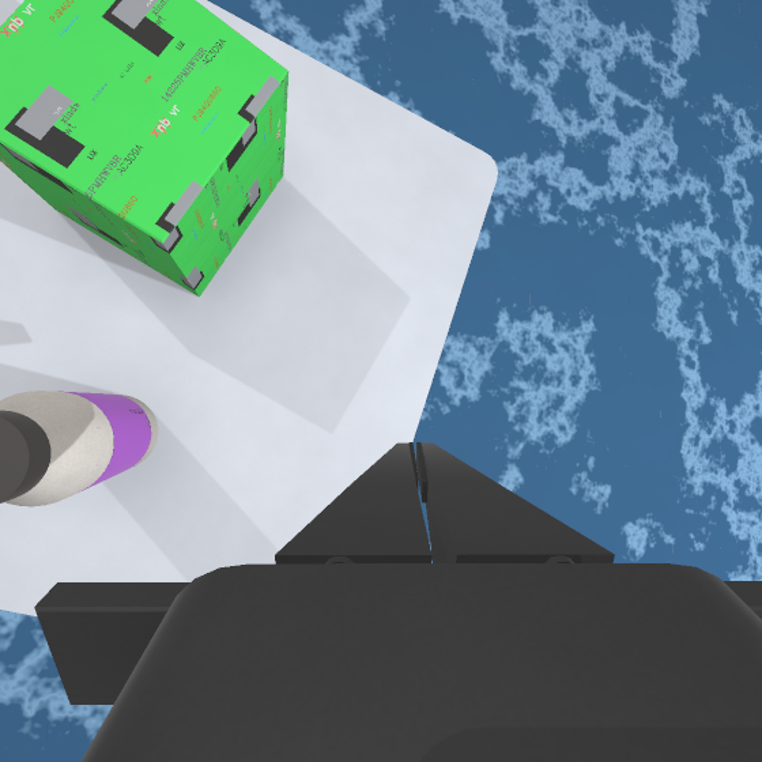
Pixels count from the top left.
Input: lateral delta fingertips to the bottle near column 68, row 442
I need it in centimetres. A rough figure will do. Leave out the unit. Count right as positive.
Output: -12
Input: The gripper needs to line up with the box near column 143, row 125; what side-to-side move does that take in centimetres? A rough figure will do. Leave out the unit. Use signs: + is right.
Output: -11
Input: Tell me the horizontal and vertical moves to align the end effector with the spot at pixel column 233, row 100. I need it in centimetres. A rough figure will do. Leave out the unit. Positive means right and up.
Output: -7, 12
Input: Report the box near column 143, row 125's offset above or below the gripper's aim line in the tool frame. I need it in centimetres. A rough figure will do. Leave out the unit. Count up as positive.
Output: 11
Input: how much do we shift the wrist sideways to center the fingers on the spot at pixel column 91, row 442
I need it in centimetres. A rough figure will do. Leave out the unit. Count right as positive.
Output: -12
